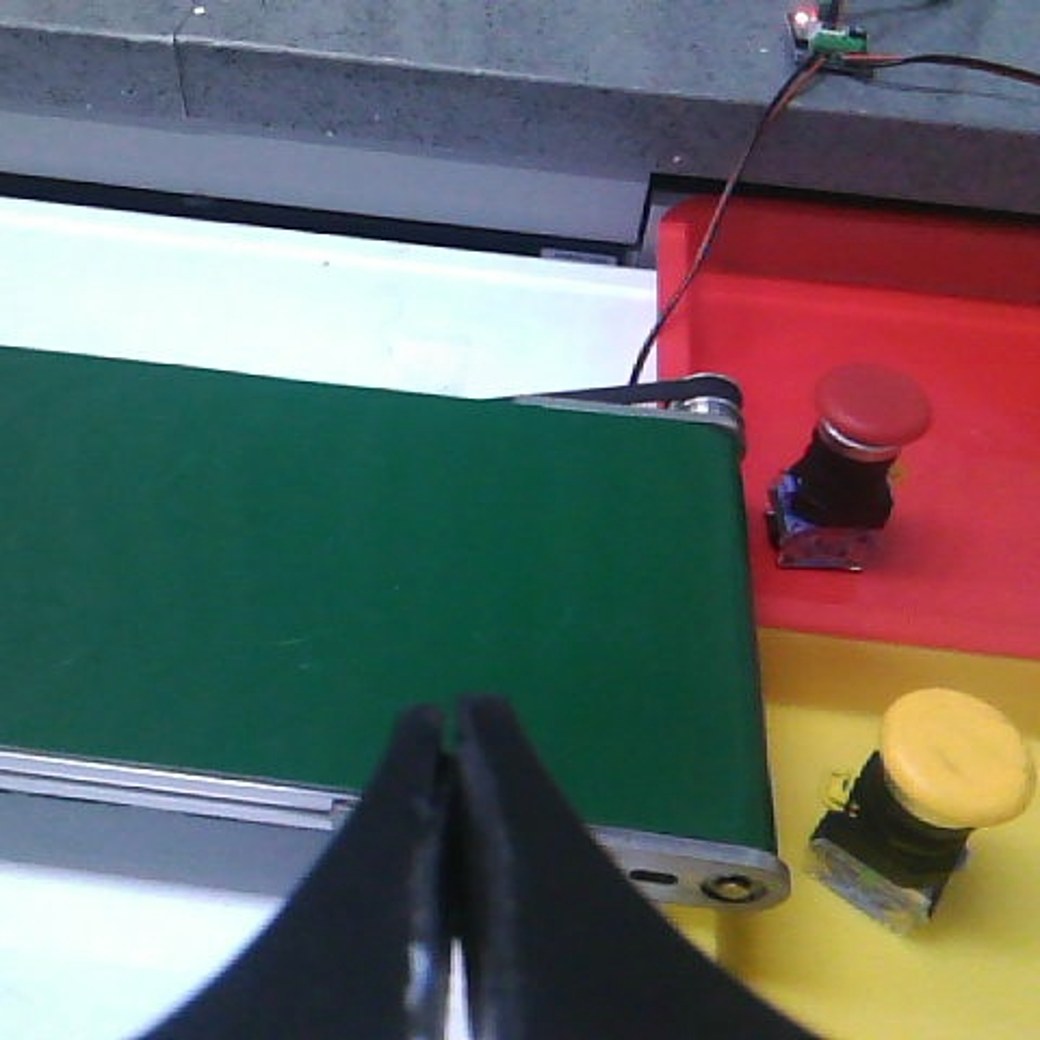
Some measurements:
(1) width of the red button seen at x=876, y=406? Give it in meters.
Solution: It's about 0.036m across.
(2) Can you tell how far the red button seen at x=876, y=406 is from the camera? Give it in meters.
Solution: That's 0.357m.
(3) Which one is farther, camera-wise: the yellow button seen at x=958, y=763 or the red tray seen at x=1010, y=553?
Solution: The red tray is further away.
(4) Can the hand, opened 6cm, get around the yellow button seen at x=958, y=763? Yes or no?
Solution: Yes.
